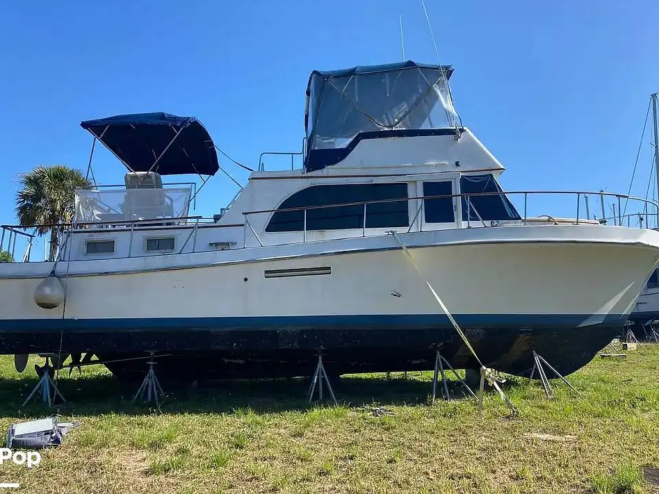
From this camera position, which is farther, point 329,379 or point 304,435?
point 329,379

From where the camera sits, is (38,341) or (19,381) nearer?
(38,341)

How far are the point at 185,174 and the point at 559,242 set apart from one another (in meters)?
7.16

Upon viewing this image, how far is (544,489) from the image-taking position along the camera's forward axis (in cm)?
370

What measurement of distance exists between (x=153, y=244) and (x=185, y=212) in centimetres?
78

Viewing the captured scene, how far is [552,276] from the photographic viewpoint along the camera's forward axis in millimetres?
6668

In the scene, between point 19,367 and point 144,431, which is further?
point 19,367

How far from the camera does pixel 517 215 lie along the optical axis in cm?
726

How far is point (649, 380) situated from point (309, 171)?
645cm

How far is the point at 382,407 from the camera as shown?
6.40 m

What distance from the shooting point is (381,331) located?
6.84m

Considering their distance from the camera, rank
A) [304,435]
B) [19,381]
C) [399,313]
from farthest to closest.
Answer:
[19,381] → [399,313] → [304,435]

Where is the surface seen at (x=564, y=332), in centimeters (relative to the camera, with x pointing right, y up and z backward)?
(317, -115, -688)

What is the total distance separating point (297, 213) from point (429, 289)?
2300 mm

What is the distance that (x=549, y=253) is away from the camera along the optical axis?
21.4 ft

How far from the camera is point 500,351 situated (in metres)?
7.21

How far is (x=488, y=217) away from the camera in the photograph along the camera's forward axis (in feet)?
23.9

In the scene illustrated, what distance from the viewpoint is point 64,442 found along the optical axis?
5.15 m

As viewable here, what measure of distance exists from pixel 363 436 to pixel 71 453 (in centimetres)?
277

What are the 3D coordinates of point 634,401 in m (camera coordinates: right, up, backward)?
(3.80, -1.92, -6.38)

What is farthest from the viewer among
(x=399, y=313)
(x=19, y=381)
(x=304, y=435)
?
(x=19, y=381)

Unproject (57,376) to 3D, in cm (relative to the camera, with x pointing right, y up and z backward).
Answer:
(-390, -185, -738)

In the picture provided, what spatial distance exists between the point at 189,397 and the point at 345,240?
338 cm
